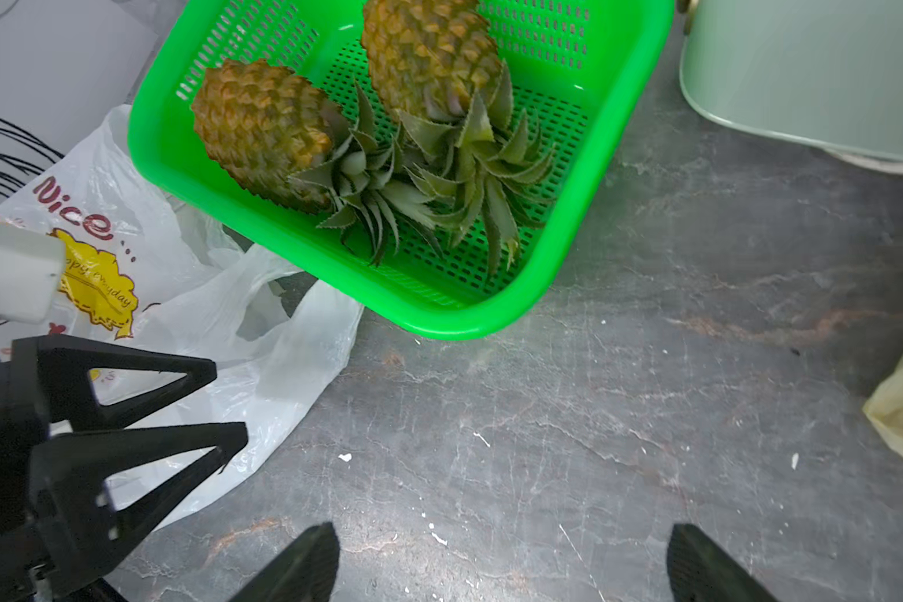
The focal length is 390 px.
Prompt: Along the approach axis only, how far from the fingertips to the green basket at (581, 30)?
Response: 29.4 centimetres

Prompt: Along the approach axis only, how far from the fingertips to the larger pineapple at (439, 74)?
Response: 23.6 centimetres

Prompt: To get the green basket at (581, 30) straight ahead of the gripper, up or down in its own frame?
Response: up

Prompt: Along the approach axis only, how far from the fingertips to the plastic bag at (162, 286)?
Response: 27.2 centimetres

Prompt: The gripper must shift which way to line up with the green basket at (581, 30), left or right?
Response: right

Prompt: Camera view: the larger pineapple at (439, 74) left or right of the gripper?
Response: left

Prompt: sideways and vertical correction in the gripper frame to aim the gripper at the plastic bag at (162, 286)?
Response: 32.2 centimetres left / 4.6 centimetres down

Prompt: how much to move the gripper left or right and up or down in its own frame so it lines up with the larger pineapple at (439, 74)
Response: 4.5 centimetres left / 11.0 centimetres up

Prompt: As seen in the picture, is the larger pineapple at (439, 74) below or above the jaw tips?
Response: above

